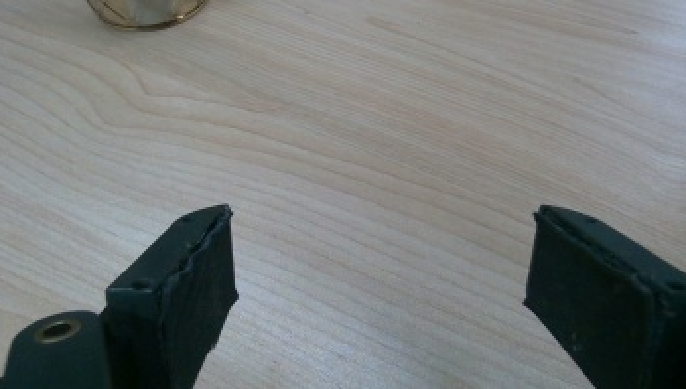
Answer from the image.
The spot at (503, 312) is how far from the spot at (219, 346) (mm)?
About 99 mm.
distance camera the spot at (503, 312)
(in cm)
About 14.9 cm.
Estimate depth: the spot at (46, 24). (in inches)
About 9.7 in.
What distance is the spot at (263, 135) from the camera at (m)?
About 0.198 m.
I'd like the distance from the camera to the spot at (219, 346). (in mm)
About 143 mm.
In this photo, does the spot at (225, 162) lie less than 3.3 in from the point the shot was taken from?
No.
